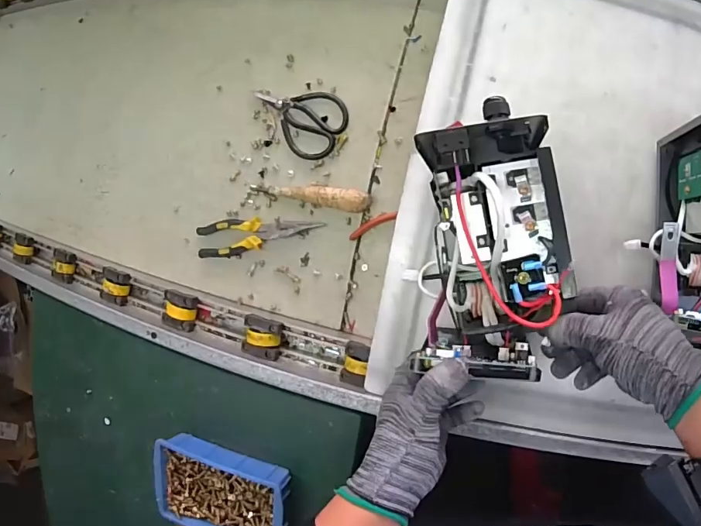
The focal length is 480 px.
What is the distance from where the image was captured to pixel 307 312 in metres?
0.66

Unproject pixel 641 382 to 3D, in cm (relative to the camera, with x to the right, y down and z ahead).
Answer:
(21.1, 9.1, 29.6)

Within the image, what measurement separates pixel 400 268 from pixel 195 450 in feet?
1.23

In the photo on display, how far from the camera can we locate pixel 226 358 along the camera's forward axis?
2.020 ft

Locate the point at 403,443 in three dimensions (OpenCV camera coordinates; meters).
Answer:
(0.038, 0.146, 0.364)

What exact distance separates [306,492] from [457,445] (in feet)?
0.81

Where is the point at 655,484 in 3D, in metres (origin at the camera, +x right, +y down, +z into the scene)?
(0.221, 0.172, 0.276)

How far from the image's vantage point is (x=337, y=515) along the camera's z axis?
35.9 centimetres

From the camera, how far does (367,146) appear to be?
635 millimetres

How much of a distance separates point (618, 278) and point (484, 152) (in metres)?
0.23

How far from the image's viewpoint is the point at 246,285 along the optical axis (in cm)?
69.2

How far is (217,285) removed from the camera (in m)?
0.70

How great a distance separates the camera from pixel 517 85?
0.51 meters

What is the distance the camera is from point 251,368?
0.61 meters

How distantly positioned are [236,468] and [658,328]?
53.3cm

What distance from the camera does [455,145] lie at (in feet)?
1.24
